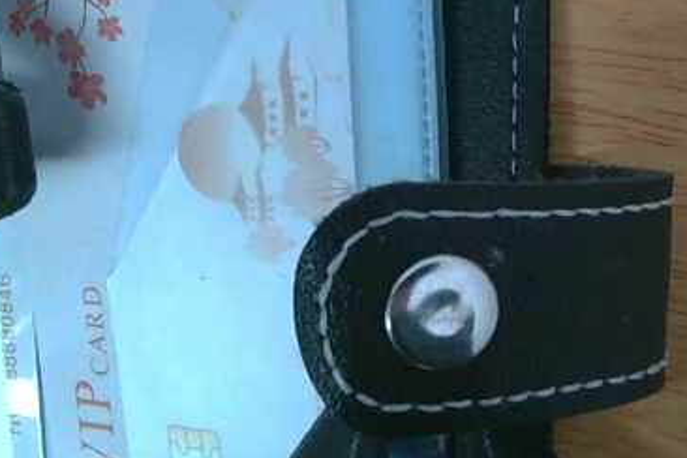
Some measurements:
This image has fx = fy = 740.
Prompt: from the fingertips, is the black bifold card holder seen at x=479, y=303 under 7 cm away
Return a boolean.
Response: true

